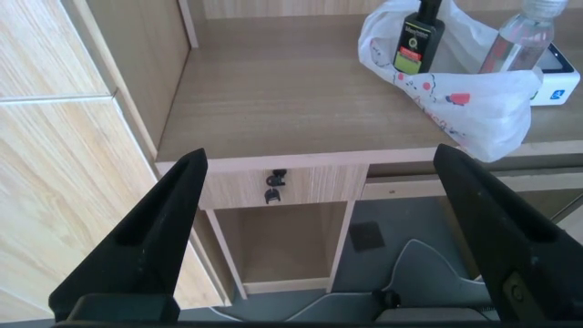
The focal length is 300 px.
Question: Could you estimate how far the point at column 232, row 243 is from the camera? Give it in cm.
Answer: Approx. 75.6 cm.

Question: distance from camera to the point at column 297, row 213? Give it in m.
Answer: Approx. 1.040 m.

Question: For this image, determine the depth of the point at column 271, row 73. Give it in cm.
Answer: Approx. 56.6 cm.

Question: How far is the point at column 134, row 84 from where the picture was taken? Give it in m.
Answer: Approx. 0.368 m.

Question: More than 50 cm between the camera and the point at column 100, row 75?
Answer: No.

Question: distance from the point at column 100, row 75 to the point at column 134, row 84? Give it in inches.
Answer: Approx. 2.1 in.

